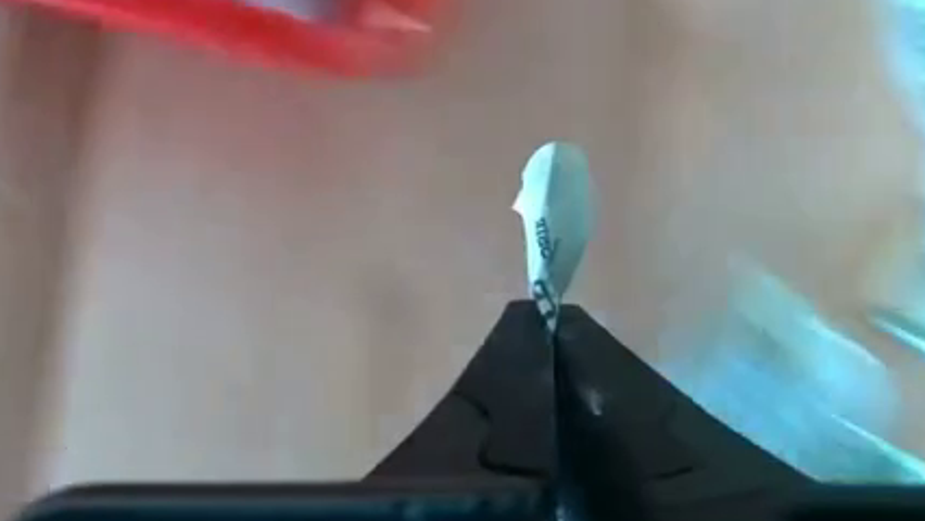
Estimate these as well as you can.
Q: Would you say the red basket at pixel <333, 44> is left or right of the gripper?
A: left
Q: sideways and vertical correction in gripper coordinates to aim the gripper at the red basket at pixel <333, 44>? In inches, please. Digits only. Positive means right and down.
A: [-1.5, -1.7]
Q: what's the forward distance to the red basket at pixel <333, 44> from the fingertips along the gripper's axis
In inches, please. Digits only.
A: 1.2
